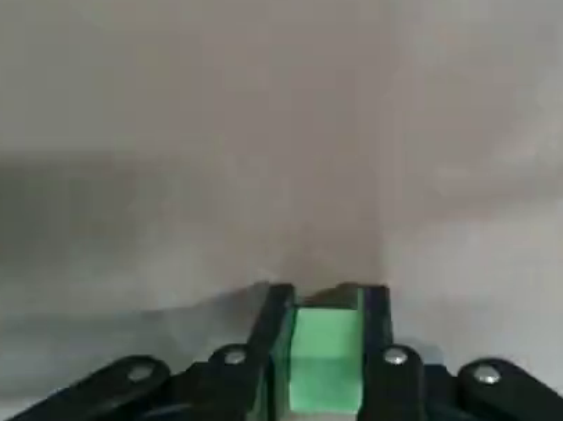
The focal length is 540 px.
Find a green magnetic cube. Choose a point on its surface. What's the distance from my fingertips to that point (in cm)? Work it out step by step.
Where the fingertips would meet: at (331, 314), depth: about 15.6 cm
Green magnetic cube: at (327, 341), depth: about 13.5 cm
Forward = object depth - fingertip depth = 13.5 - 15.6 = -2.1 cm
Right of the fingertips: about 0.0 cm
Down from the fingertips: about 0.0 cm
Distance = sqrt(forward^2 + right^2 + down^2) = sqrt((-2.1)^2 + 0.0^2 + 0.0^2) = 2.1 cm
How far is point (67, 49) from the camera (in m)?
0.138
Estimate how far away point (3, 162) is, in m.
0.148
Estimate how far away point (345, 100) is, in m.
0.143
